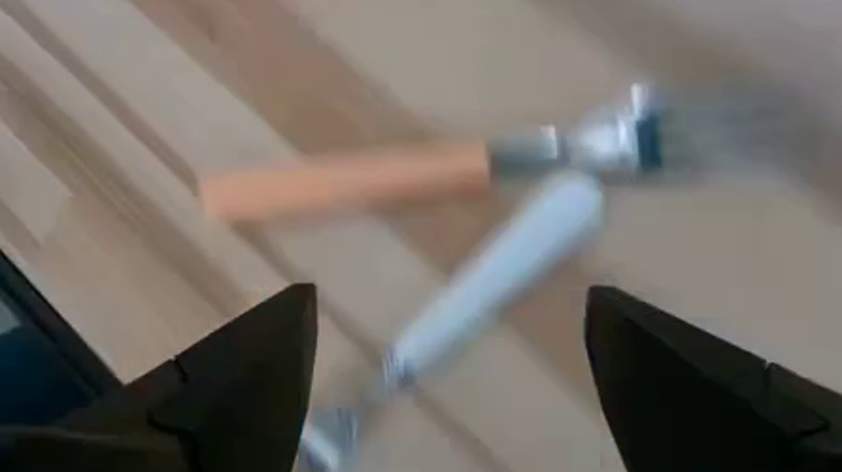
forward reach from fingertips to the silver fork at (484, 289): 0.083 m
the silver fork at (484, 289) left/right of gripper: Right
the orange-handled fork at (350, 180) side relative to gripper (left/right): Left
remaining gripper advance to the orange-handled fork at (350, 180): 0.110 m
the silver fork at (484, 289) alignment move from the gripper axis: 0.018 m right and 0.040 m down
